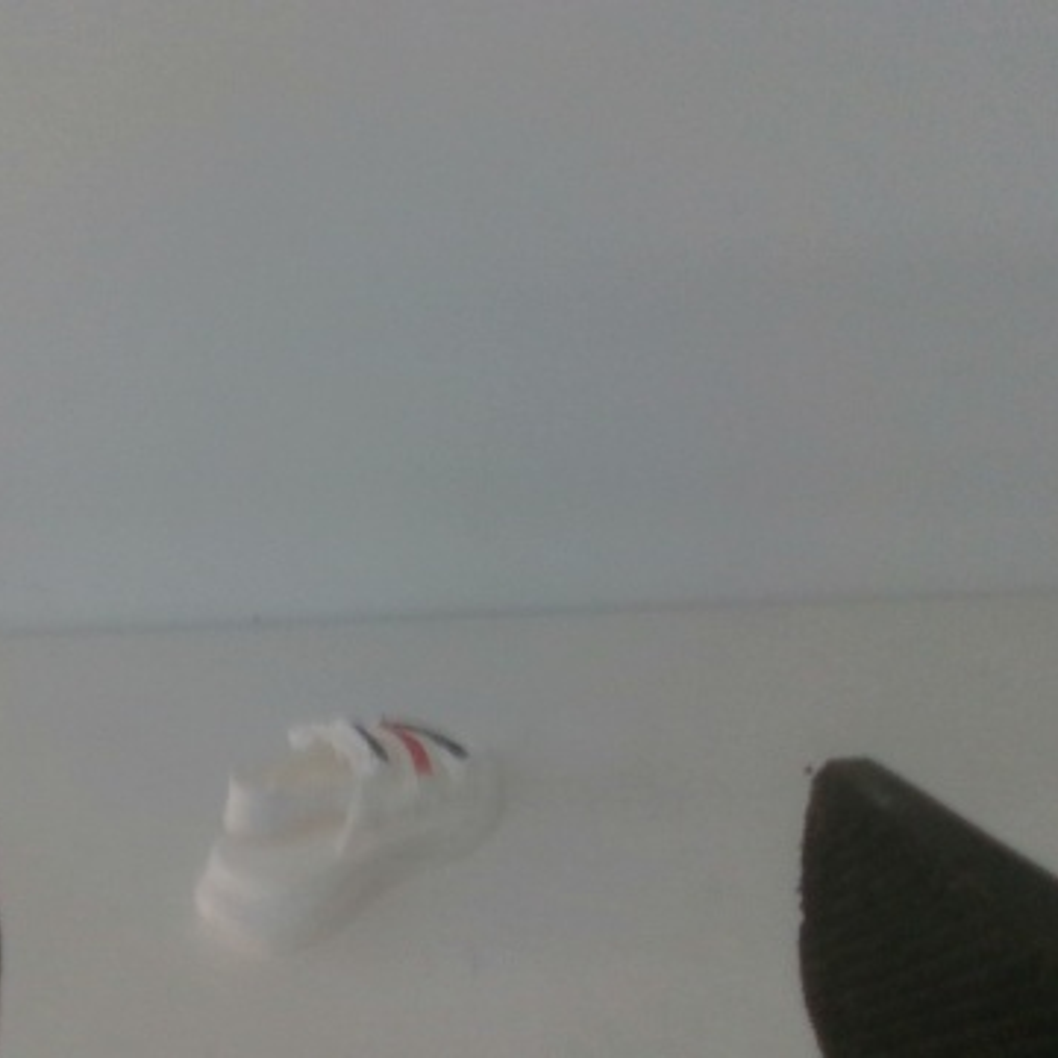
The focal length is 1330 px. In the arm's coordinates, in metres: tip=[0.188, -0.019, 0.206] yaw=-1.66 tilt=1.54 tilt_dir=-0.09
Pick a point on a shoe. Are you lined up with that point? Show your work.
Shoe: pixel (348, 824)
Going straight down, the gripper lands: below the picture
Error right in the picture ≈ -0.006 m
Error up in the picture ≈ 0.313 m
Picture right, in the arm's axes = (cos(yaw), sin(yaw)) = (cos(-1.66), sin(-1.66)) = (-0.089, -0.996)
Picture up, in the arm's axes = (-sin(yaw), cos(yaw)) = (0.996, -0.089)
Move = error right × picture right + error up × picture up = -0.006 × (-0.089, -0.996) + 0.313 × (0.996, -0.089) = (0.312, -0.022) m
Target = tip + move = (0.188, -0.019) + (0.312, -0.022) = (0.500, -0.041) m
Distance to move = √(0.312² + (-0.022)²) = 0.313 m
Lined up (within 0.02 m)? 0.313 ≥ 0.02, so no
